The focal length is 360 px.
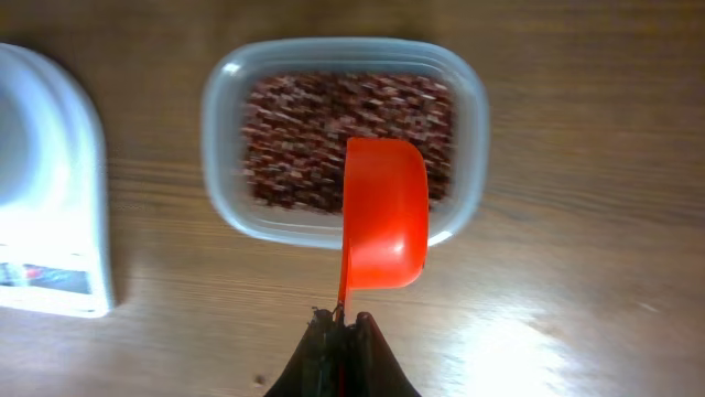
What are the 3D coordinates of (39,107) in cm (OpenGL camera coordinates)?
(-22.9, 6.7, -26.1)

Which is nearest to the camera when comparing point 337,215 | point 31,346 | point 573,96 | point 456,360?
point 337,215

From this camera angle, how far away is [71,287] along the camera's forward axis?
0.307 m

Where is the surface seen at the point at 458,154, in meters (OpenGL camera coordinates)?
(0.067, 0.026, -0.219)

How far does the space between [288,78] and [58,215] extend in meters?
0.227

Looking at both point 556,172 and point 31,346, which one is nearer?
point 556,172

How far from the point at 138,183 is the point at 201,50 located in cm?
12.5

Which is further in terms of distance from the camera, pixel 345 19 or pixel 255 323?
pixel 255 323

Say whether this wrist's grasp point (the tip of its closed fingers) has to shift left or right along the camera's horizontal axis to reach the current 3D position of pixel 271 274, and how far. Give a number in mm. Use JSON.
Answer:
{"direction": "left", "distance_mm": 66}

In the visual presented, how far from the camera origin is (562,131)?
0.861ft

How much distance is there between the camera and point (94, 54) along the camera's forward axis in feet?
0.965

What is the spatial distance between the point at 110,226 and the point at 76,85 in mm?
120

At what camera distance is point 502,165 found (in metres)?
0.270

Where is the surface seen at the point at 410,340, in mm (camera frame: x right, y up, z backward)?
(51, -119, -298)

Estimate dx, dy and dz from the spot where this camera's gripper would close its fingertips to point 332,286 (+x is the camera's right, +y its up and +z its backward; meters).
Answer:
(-0.014, -0.039, -0.204)

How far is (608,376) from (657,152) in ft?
0.588

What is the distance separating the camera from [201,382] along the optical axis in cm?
32.7

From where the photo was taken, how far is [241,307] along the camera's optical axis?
12.26 inches

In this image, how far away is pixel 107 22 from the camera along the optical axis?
0.289 m

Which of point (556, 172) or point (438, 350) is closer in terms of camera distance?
point (556, 172)

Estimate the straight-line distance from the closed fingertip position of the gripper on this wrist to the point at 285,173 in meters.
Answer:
0.158

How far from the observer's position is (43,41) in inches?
11.71

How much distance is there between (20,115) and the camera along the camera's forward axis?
10.15 inches

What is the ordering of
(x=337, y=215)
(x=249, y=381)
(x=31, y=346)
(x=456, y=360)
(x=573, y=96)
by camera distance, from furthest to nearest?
(x=31, y=346) > (x=249, y=381) > (x=456, y=360) > (x=573, y=96) > (x=337, y=215)

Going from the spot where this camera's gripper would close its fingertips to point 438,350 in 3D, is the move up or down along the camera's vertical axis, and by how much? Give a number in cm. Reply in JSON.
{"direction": "down", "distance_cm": 9.2}

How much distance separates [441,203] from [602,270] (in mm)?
154

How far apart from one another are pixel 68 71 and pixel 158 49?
3.28 inches
